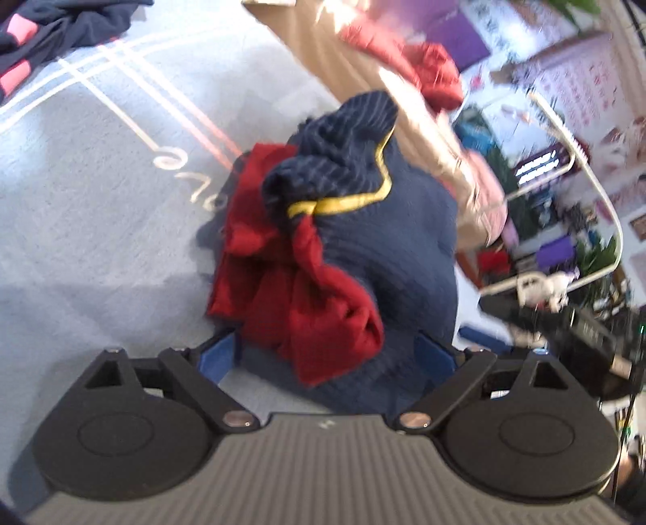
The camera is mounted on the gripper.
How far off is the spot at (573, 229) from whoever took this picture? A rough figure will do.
315 cm.
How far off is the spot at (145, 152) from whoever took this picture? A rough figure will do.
15 cm.
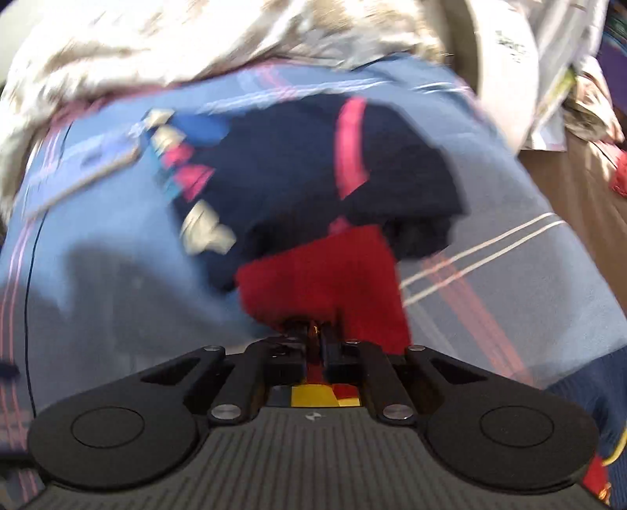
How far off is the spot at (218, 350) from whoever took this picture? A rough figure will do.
8 cm.
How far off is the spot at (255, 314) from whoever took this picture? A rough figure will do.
12 cm.
